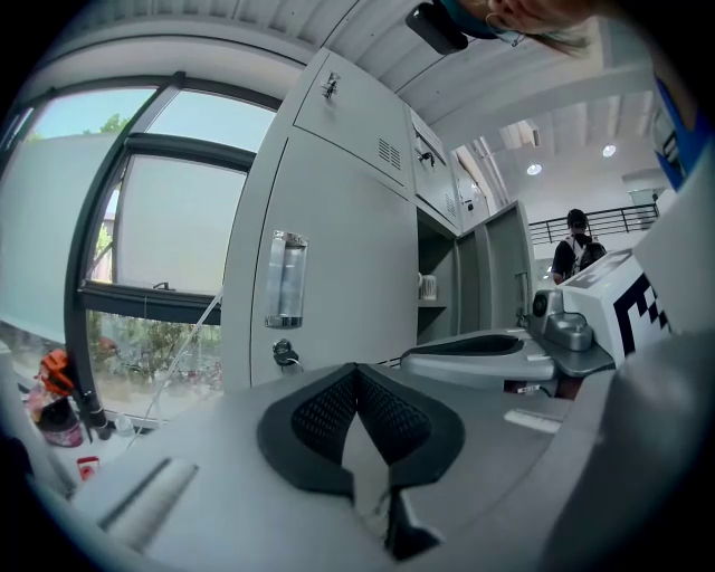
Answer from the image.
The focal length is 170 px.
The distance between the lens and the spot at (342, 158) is 243 mm.
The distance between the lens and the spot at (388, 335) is 280 mm.
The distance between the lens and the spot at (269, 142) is 172 mm.
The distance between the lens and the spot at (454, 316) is 506 mm.
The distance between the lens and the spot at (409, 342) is 314 mm.
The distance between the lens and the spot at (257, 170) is 165 mm.
